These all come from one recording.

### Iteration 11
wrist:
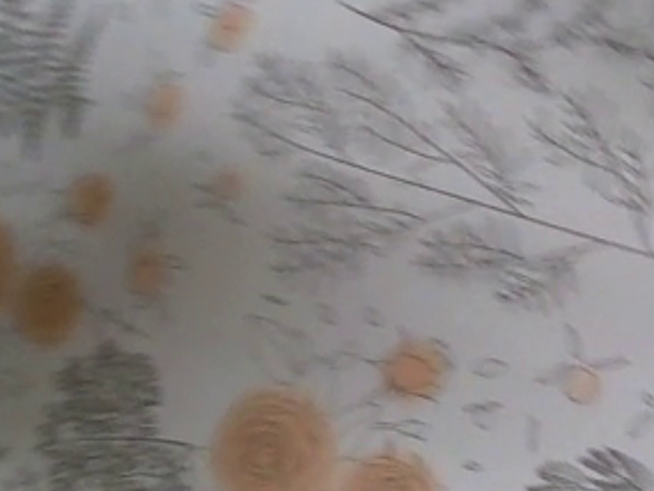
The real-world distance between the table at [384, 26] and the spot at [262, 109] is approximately 0.048m.
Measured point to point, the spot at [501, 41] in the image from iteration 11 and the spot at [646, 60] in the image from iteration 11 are 0.043m apart.

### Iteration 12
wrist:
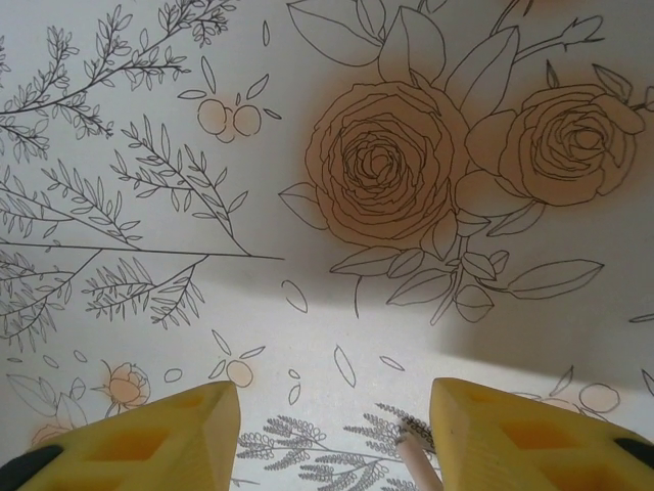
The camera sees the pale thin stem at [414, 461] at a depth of 0.113m.
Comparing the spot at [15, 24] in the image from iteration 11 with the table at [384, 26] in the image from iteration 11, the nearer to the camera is the table at [384, 26] in the image from iteration 11.
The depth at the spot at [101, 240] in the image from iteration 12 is 0.130m.

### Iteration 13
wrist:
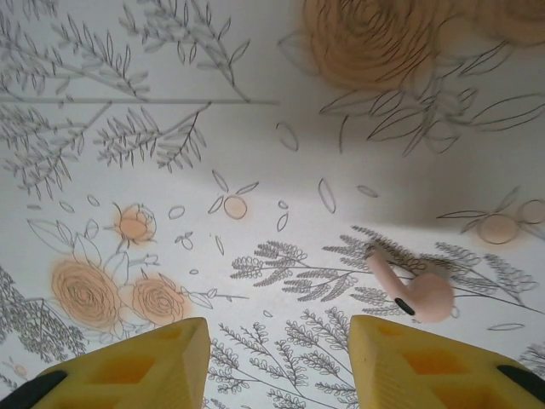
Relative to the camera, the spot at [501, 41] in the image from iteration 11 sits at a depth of 0.263m.

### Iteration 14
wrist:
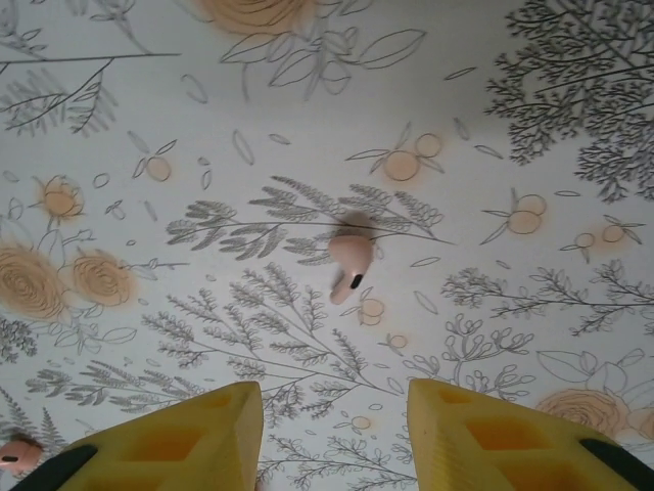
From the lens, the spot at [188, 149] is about 0.144m away.

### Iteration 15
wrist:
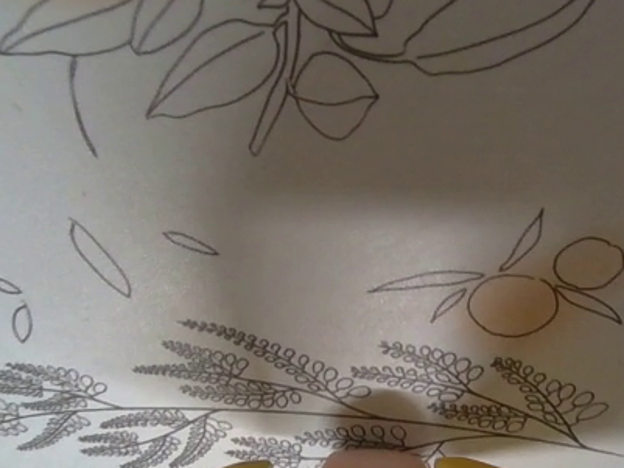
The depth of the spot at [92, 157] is 0.076m.
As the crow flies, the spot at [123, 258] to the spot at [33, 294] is 0.017m.
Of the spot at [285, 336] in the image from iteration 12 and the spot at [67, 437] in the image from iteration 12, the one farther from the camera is the spot at [285, 336] in the image from iteration 12.

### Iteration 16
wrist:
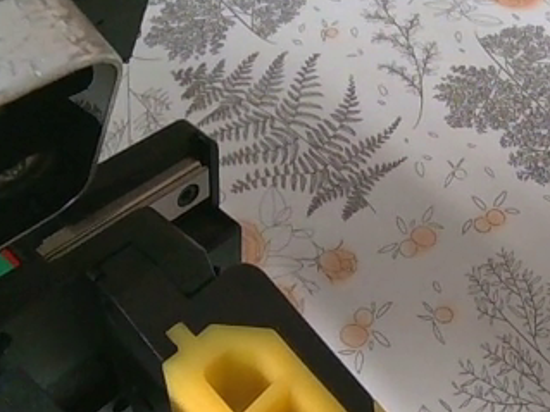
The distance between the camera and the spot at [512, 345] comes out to 0.288m.
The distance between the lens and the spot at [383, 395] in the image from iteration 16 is 0.289m.
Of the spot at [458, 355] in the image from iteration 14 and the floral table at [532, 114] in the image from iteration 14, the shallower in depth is the floral table at [532, 114] in the image from iteration 14.
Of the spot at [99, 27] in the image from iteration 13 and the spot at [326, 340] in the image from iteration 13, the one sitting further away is the spot at [326, 340] in the image from iteration 13.
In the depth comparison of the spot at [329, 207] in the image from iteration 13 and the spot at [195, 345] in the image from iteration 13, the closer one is the spot at [195, 345] in the image from iteration 13.
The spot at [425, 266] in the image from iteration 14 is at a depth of 0.153m.
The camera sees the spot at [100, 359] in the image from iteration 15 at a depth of 0.095m.
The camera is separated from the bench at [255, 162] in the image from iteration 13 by 0.119m.
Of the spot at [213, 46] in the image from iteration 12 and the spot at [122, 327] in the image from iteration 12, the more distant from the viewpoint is the spot at [122, 327] in the image from iteration 12.
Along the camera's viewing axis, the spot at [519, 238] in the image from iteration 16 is 0.316m out.
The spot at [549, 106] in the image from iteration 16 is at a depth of 0.355m.
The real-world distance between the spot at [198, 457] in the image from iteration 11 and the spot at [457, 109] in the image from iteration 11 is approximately 0.135m.
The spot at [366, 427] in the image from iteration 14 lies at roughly 0.198m from the camera.
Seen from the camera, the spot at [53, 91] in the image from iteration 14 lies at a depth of 0.141m.
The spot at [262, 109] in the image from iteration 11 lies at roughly 0.299m from the camera.
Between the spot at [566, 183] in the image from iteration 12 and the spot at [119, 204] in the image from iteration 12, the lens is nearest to the spot at [566, 183] in the image from iteration 12.
